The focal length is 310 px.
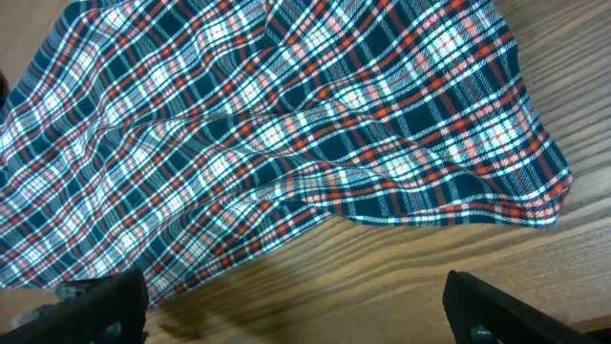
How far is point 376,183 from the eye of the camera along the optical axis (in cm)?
27.6

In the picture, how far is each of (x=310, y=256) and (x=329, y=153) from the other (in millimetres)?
121

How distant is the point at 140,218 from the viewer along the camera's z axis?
15.35 inches

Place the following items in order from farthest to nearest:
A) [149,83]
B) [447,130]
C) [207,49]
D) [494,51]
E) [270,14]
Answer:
[149,83], [207,49], [270,14], [447,130], [494,51]

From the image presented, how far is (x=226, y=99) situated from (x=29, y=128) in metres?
0.30

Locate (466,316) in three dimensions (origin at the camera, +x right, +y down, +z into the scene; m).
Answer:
(0.045, 0.040, 0.084)

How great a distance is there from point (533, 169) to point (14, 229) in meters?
0.64

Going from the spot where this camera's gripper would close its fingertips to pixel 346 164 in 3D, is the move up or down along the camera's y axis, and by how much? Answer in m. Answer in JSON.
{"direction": "up", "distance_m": 0.040}

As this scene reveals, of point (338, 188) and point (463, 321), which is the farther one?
point (338, 188)

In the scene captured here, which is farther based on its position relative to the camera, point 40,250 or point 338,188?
point 40,250

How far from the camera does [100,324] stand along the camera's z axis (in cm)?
7.2

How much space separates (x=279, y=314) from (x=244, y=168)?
17.4cm

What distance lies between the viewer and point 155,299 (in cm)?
40.8

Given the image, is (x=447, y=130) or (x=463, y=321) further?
(x=447, y=130)

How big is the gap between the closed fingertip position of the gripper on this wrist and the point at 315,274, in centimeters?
24.7

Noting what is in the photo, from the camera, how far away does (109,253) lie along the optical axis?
42.1 centimetres

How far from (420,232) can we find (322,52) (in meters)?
0.18

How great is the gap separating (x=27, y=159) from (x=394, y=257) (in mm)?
488

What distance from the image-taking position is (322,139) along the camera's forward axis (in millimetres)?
271

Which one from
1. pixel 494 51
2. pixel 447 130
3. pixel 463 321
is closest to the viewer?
pixel 463 321

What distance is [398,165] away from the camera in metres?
0.26

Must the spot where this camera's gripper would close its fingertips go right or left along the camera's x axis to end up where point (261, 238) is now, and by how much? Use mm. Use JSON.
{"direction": "left", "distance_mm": 43}

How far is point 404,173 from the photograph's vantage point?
0.26 meters

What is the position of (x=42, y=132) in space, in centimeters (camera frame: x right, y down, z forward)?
(-34.6, -5.2, 40.8)

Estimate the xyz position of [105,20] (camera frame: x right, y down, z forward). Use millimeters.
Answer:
(-208, -159, 323)

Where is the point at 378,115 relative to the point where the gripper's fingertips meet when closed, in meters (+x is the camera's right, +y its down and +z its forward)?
(0.063, -0.081, 0.161)

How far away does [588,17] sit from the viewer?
0.21m
